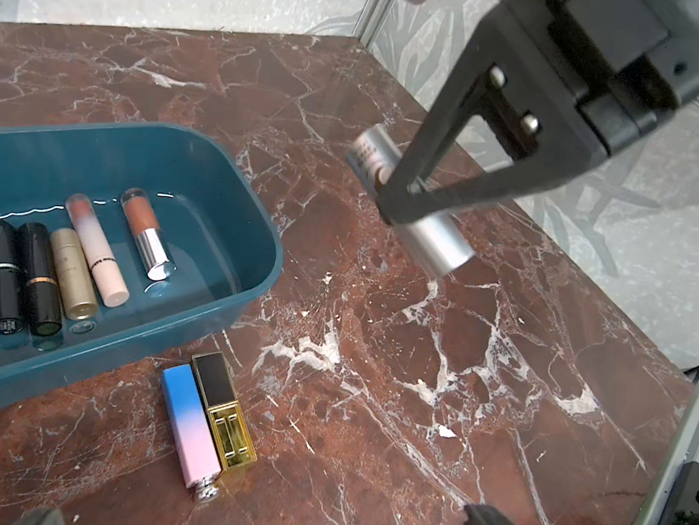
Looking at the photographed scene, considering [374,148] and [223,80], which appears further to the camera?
[223,80]

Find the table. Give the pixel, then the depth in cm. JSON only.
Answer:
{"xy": [375, 377], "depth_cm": 35.9}

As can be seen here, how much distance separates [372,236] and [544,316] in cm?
23.0

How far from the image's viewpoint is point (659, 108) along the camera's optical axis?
162 mm

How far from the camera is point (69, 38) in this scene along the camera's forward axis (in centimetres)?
42.2

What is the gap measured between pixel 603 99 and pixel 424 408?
0.26 metres

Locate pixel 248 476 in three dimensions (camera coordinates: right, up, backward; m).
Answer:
(-0.067, -0.133, -0.255)

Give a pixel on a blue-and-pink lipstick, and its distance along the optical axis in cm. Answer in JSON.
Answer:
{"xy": [190, 427], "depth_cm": 23.6}

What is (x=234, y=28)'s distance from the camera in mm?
652

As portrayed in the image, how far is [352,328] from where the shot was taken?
14.92 inches

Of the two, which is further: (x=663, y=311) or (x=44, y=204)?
(x=663, y=311)

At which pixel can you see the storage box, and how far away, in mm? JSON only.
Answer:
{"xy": [32, 166], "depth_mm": 256}

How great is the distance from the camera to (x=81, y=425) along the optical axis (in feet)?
0.71

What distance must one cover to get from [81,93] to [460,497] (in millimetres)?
488

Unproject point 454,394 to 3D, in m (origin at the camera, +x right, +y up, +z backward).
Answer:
(0.091, -0.113, -0.394)

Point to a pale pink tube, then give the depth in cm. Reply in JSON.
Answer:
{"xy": [97, 260], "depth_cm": 26.4}

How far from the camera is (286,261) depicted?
388 mm

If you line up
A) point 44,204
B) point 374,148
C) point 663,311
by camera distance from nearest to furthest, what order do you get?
point 374,148, point 44,204, point 663,311

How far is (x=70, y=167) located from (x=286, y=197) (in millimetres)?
219

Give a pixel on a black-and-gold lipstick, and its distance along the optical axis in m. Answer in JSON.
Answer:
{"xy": [223, 412], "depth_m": 0.250}

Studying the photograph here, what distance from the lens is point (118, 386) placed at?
0.24m

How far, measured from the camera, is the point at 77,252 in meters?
0.26
